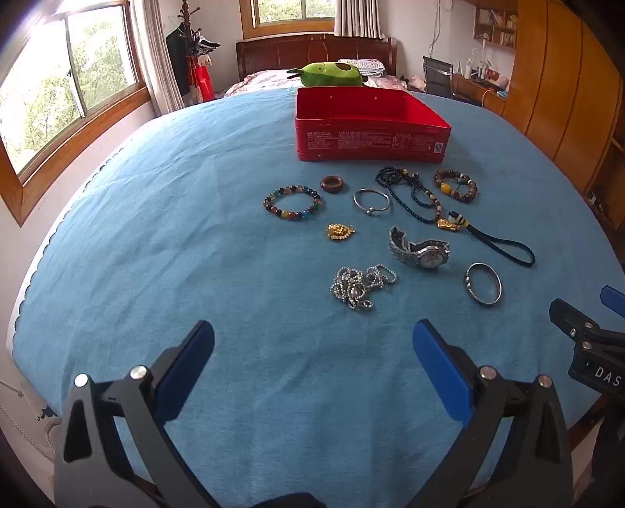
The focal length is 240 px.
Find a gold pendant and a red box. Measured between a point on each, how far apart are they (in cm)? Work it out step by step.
Gold pendant: at (337, 231), depth: about 25.4 cm
Red box: at (339, 122), depth: about 30.0 cm
Difference in the image plane: about 16.4 cm
Depth difference = 30.0 - 25.4 = 4.6 cm
Straight-line distance = sqrt(difference in the image plane^2 + depth difference^2) = sqrt(16.4^2 + 4.6^2) = 17.0 cm
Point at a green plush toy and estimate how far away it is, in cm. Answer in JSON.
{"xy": [322, 73], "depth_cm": 54.2}
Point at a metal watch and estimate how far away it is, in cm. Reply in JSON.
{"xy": [430, 253], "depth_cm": 21.1}
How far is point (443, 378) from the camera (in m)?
0.074
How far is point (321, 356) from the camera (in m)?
0.182
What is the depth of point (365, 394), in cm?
16.1
